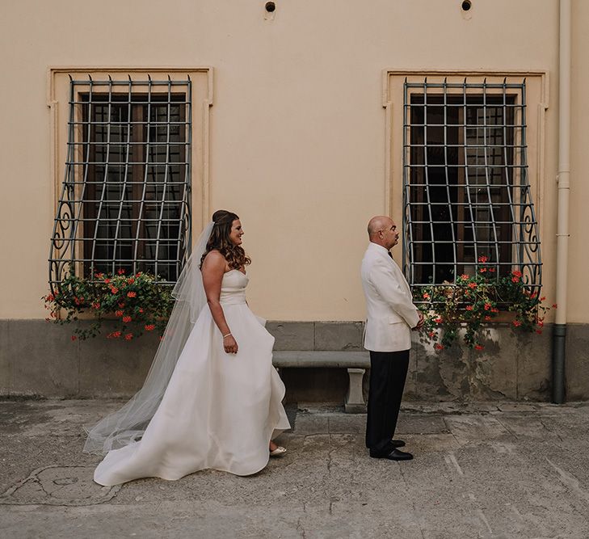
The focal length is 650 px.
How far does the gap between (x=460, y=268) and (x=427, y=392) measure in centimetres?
132

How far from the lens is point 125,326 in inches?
253

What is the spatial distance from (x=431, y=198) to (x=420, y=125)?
2.50 ft

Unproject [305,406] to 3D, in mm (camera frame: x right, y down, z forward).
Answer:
(111, 1349, 6398)

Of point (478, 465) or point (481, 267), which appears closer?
point (478, 465)

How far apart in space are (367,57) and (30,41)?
3.42 m

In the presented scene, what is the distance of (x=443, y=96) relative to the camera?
6.58m

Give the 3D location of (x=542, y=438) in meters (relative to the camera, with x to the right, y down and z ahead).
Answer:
(2.02, 1.38, 5.30)

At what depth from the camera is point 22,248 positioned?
6.66 meters

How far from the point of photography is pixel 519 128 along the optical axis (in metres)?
6.62

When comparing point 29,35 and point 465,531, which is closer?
point 465,531

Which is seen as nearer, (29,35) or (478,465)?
(478,465)

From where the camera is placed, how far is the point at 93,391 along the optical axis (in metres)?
6.63

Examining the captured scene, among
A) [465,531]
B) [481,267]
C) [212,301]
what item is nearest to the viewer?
[465,531]

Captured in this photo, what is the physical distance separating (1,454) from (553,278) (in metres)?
5.25

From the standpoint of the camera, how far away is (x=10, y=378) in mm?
6648

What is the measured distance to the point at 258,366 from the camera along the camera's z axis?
4676 mm

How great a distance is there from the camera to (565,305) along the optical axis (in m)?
6.44

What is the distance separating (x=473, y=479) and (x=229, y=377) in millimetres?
1806

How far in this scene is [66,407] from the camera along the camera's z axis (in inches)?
250

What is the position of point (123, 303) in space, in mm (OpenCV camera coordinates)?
(-1627, 322, 6188)

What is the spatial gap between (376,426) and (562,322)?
267 cm

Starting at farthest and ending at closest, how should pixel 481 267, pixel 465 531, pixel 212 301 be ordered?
pixel 481 267, pixel 212 301, pixel 465 531
